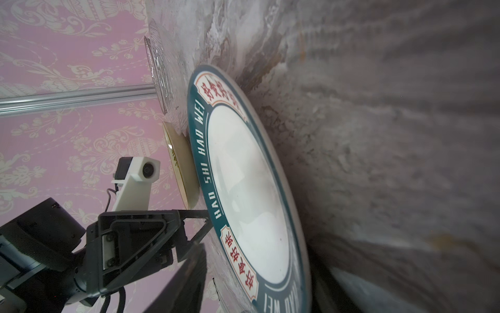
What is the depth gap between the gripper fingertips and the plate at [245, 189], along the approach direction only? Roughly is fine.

Still 4 cm.

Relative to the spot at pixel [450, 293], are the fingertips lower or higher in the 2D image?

The fingertips are higher in the 2D image.

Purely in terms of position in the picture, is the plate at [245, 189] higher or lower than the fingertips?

In the picture, the plate at [245, 189] appears higher than the fingertips.

